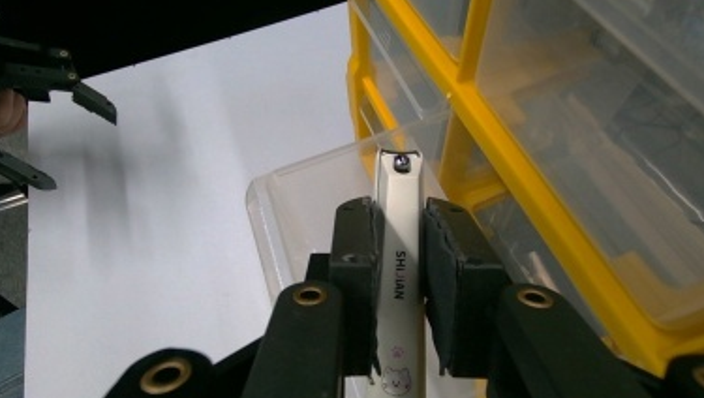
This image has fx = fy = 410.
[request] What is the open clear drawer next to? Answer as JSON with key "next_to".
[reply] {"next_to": "yellow-framed cabinet"}
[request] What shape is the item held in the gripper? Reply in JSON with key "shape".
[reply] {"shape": "long and narrow"}
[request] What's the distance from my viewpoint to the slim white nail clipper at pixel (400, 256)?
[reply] approximately 9.0 cm
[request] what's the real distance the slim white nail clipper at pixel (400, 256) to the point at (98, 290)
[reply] approximately 37.5 cm
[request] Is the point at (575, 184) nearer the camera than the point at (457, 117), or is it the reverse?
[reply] the point at (575, 184)
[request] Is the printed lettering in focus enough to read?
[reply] Yes, the dark printed lettering is clear enough to read.
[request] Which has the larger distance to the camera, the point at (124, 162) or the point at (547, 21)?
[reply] the point at (124, 162)
